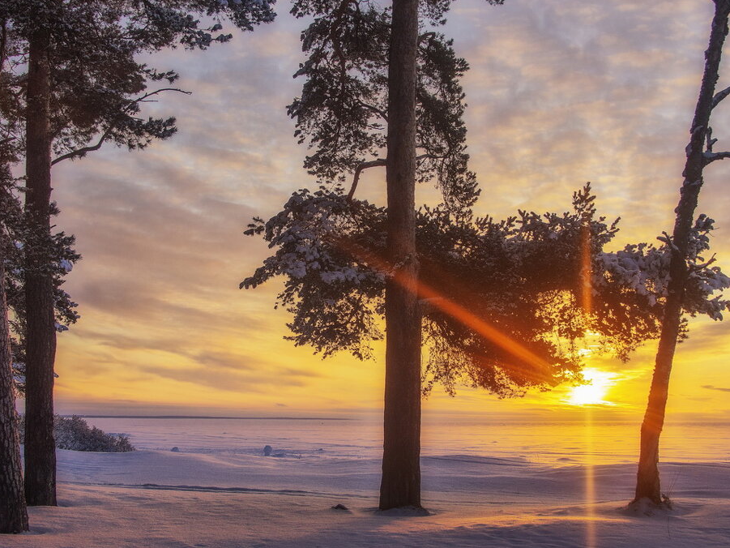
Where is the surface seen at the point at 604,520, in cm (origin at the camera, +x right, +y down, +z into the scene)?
(376, 385, 1075)

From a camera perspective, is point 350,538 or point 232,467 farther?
point 232,467

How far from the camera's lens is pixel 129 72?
14362 mm

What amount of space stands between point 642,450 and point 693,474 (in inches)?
449

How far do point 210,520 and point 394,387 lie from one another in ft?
12.7

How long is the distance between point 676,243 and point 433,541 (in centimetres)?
771

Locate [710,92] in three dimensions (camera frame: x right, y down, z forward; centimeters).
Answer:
(636, -335, 1265)

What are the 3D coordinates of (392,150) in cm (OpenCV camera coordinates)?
(52, -233, 1280)

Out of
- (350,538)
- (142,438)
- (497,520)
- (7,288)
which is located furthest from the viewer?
(142,438)

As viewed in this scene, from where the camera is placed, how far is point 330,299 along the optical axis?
45.5ft

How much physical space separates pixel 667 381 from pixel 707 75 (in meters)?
5.67

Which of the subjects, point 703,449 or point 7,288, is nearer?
point 7,288

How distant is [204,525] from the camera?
33.4 ft

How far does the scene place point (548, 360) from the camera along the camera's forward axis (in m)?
15.0

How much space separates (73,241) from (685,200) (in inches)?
440

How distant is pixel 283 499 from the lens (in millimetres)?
14373

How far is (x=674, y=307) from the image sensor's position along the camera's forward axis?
12703 mm

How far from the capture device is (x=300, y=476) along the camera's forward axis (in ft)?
75.2

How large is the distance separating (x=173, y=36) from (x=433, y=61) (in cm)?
561

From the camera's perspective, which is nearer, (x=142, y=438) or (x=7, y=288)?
(x=7, y=288)

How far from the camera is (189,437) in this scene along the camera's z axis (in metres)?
52.2

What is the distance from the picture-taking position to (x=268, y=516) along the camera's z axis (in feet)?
37.1

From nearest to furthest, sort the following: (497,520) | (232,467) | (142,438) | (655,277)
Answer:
(497,520) → (655,277) → (232,467) → (142,438)
